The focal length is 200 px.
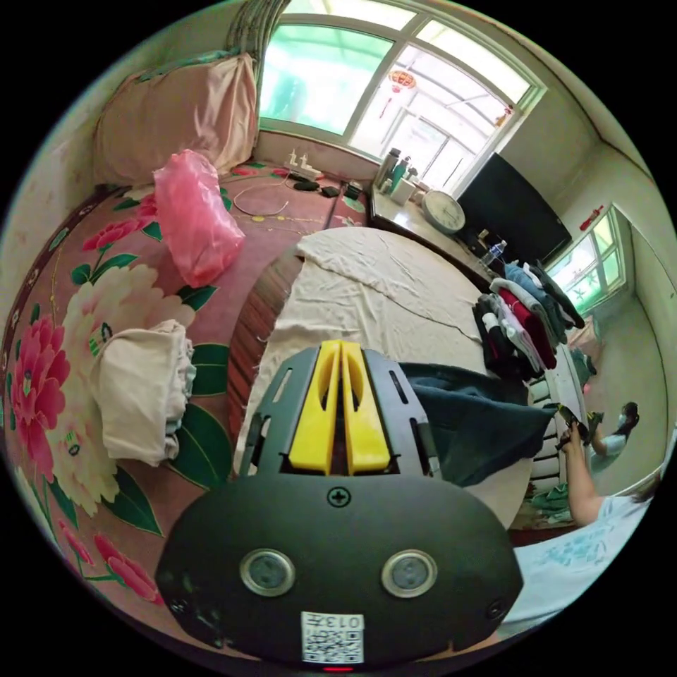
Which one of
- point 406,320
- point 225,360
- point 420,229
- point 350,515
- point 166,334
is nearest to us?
point 350,515

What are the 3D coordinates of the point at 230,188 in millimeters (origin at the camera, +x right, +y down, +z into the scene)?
(-593, -825, 771)

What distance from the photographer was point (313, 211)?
85.8cm

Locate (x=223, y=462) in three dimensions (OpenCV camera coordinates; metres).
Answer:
(-0.245, 0.248, 0.325)

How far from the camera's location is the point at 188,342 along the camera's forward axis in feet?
1.27

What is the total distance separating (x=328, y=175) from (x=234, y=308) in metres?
1.33

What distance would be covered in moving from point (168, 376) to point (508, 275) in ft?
3.79

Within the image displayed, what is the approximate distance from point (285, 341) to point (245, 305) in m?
0.13

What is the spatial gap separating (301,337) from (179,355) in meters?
0.27

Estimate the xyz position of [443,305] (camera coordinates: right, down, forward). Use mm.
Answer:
(403, -148, 717)

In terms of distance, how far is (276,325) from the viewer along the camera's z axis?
1.316ft

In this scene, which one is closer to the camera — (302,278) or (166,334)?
(166,334)

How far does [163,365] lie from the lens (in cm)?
27.4

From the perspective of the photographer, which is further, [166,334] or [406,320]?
[406,320]

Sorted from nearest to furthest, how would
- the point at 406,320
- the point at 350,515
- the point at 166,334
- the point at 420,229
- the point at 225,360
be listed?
the point at 350,515
the point at 166,334
the point at 225,360
the point at 406,320
the point at 420,229

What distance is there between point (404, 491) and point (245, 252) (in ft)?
2.44

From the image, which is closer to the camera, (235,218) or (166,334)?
(166,334)

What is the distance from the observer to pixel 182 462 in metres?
0.29

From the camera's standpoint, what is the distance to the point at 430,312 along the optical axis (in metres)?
0.66

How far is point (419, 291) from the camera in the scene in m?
0.69

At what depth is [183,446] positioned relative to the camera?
0.31 meters

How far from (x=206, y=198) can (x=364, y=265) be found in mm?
515

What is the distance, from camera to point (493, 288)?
72.4 cm
